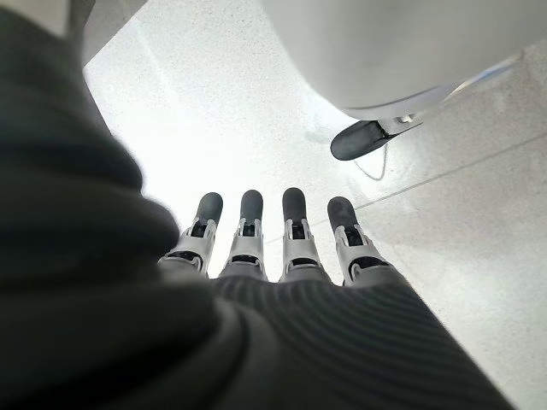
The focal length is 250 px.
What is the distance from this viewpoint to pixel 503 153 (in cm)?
47.9

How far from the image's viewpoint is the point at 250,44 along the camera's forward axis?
1.826 feet

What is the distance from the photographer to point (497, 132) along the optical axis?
1.541 feet

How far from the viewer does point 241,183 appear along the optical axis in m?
0.635

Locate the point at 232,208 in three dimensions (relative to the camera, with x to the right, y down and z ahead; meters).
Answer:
(-0.049, 0.005, 0.656)

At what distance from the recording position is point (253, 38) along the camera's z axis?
552 millimetres

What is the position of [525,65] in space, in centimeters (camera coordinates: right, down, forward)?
(48.4, -25.1, 43.4)

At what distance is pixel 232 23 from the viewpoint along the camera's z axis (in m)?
0.558

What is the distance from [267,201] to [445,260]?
404 mm

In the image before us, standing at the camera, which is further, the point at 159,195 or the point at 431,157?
the point at 159,195

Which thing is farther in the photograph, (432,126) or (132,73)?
(132,73)

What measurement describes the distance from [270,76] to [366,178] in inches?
11.95

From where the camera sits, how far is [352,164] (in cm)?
55.1

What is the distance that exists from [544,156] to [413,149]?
22.9 centimetres

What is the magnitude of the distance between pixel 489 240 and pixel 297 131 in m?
0.449

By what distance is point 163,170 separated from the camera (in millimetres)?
693

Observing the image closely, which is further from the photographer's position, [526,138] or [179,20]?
[179,20]

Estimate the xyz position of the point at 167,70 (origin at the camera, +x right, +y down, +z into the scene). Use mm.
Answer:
(-209, -336, 628)

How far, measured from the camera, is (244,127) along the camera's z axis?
0.599m

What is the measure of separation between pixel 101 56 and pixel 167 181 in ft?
1.211

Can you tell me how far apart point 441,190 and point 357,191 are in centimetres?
16.1
